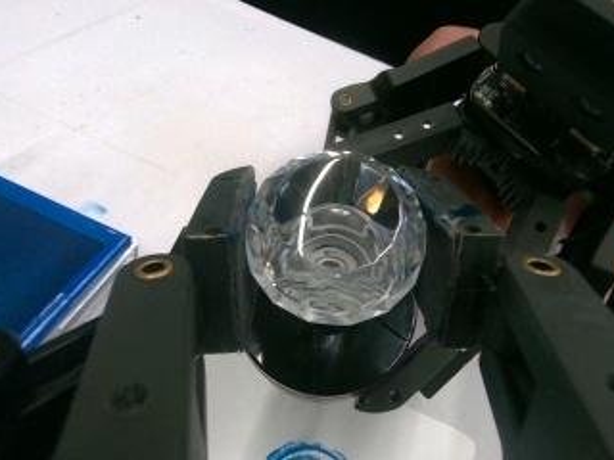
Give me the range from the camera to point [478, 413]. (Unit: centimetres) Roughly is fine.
20 cm
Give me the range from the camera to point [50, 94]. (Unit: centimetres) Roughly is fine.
26 cm
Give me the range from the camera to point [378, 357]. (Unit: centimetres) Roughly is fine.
11 cm
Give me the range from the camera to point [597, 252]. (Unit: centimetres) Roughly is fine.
12 cm
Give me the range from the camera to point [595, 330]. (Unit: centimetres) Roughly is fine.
6 cm
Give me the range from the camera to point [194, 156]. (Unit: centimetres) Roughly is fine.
26 cm
